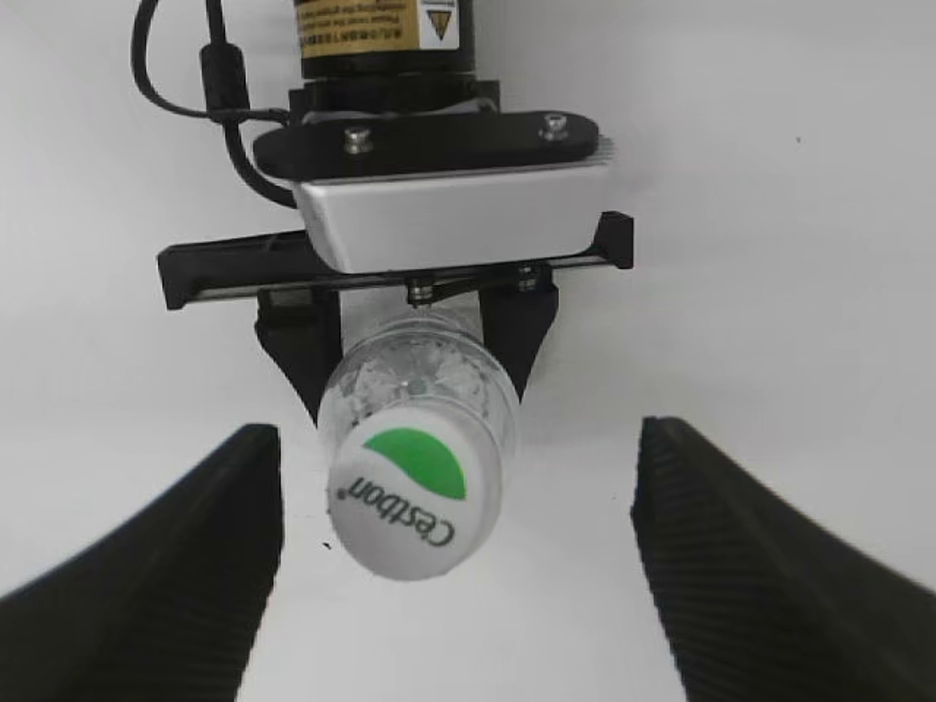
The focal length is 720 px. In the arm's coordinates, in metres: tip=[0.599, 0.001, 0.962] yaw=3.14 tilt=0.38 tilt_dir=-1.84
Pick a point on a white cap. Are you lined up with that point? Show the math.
White cap: at (417, 496)
Where the gripper would land: (454, 452)
Error right in the image ≈ -0.007 m
Error up in the image ≈ -0.008 m
Image right, in the arm's axes = (cos(yaw), sin(yaw)) = (cos(3.14), sin(3.14)) = (-1.000, 0.002)
Image up, in the arm's axes = (-sin(yaw), cos(yaw)) = (-0.002, -1.000)
Move = error right × image right + error up × image up = -0.007 × (-1.000, 0.002) + (-0.008) × (-0.002, -1.000) = (0.007, 0.008) m
Goal = tip + move = (0.599, 0.001) + (0.007, 0.008) = (0.606, 0.009) m
Distance to move = √(0.007² + 0.008²) = 0.011 m
Lined up (within 0.02 m)? 0.011 < 0.02, so yes
